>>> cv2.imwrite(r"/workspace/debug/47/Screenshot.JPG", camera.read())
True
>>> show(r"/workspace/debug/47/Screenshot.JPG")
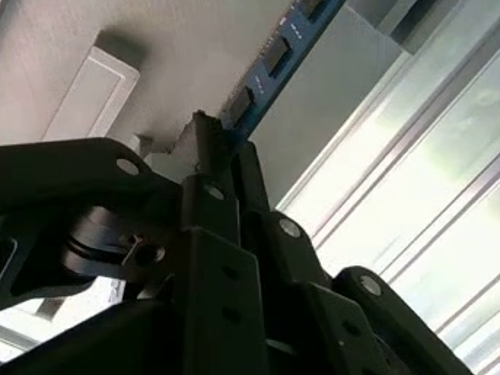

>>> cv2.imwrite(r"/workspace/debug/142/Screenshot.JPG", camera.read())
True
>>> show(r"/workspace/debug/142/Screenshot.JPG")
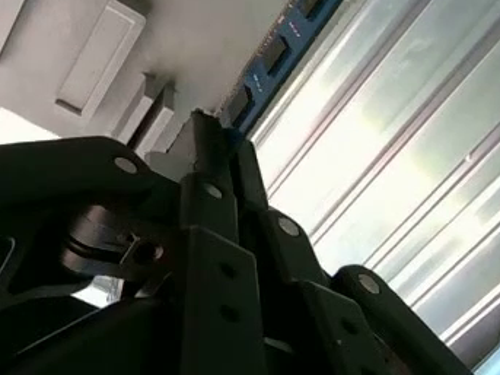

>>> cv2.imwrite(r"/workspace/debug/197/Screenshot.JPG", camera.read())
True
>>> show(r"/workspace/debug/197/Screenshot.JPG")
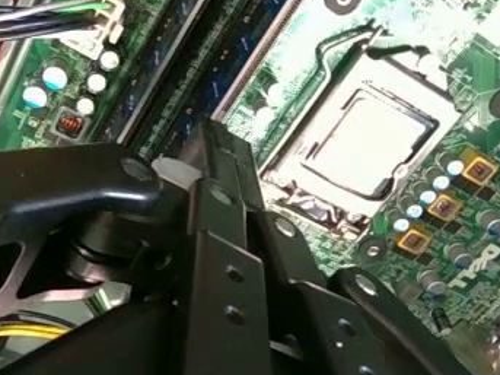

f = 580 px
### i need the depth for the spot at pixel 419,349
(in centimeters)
approximately 11.2 centimetres

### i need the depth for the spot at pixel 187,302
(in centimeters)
approximately 8.5 centimetres

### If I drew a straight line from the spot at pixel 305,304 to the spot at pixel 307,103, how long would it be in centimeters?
approximately 11.4 centimetres

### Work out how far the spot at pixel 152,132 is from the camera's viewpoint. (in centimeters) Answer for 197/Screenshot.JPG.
approximately 19.8 centimetres

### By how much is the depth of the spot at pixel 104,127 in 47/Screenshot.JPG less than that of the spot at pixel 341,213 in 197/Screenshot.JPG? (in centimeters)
3.8 centimetres

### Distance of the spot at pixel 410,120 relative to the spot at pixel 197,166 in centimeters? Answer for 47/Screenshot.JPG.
approximately 11.0 centimetres

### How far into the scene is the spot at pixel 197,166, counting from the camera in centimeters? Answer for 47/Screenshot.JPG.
approximately 13.9 centimetres

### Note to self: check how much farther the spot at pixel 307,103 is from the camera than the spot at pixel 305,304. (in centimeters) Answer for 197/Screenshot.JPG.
approximately 10.3 centimetres

